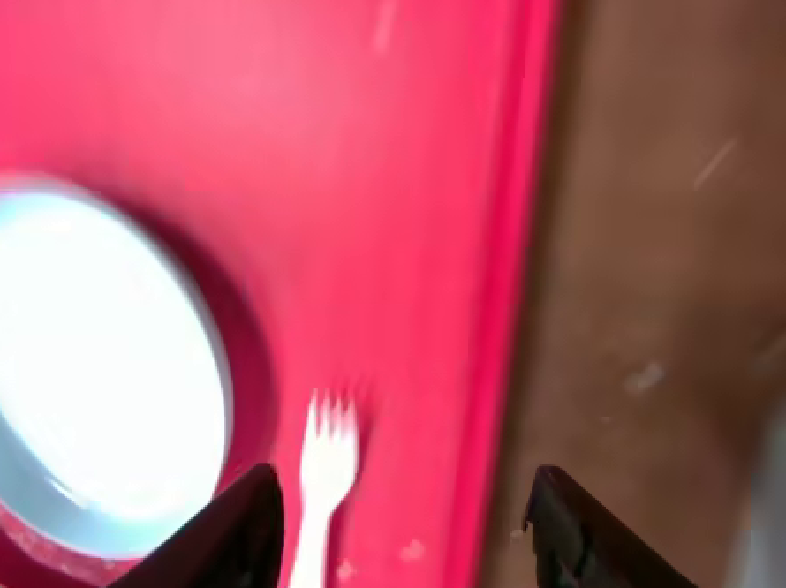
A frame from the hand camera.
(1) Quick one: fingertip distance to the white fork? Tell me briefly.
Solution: Around 16.6 cm, I'd say.
